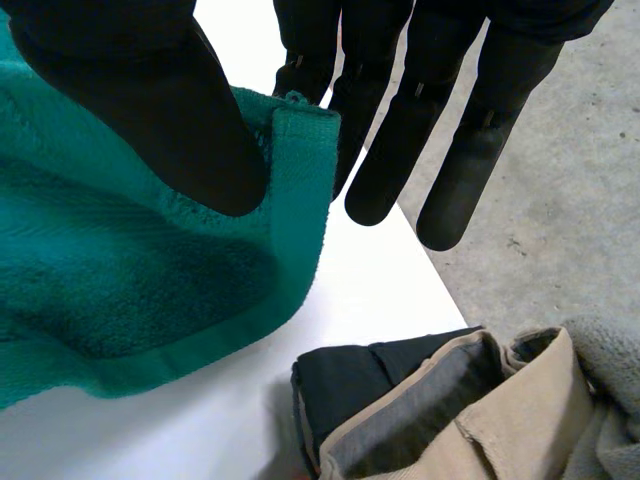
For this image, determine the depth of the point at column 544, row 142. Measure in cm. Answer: Maybe 47 cm.
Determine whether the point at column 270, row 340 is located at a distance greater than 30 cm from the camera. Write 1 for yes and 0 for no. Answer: 0
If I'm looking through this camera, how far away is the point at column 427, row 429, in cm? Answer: The depth is 19 cm.
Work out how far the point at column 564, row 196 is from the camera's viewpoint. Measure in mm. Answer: The camera is 465 mm from the point at column 564, row 196.
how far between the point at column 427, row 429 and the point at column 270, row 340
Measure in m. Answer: About 0.10 m, straight-line.
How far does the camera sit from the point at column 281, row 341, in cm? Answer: Depth: 25 cm.
